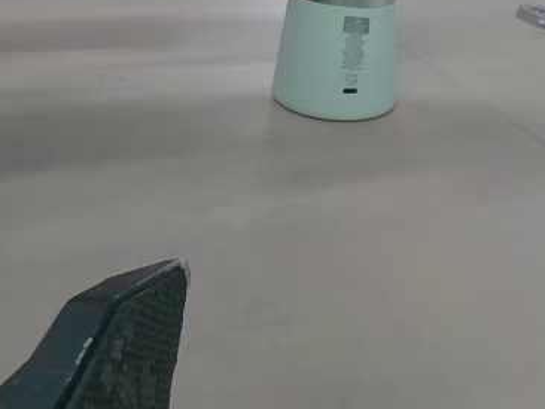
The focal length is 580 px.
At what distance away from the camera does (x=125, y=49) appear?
43.6 cm

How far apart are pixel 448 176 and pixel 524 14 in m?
0.37

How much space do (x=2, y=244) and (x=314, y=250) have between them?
0.12 metres

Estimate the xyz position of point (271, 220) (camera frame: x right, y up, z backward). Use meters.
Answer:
(0.000, -0.008, -0.260)

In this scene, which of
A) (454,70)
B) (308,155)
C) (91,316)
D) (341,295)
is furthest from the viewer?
(454,70)

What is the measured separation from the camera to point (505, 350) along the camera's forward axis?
0.19 meters

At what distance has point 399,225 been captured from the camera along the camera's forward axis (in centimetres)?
25.8

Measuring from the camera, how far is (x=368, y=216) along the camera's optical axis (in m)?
0.27

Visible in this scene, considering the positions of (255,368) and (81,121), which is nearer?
(255,368)

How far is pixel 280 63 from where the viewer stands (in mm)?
364

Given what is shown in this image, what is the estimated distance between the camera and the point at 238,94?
379mm

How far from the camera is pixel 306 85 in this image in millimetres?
348

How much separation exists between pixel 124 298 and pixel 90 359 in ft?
0.04

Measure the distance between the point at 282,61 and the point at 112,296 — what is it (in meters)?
0.30

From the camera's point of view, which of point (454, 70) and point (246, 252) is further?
point (454, 70)

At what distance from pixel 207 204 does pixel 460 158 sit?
0.14 meters

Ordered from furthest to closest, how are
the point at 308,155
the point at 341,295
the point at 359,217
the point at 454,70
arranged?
the point at 454,70
the point at 308,155
the point at 359,217
the point at 341,295

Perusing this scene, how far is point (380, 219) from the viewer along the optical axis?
26.3cm

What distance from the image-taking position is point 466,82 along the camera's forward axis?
0.41 m

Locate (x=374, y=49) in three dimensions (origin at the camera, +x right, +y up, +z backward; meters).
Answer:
(0.059, 0.089, -0.334)

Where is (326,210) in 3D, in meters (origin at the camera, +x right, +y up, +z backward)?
(0.025, -0.003, -0.268)

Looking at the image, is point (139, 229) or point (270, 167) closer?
point (139, 229)

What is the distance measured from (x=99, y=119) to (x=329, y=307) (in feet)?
0.64
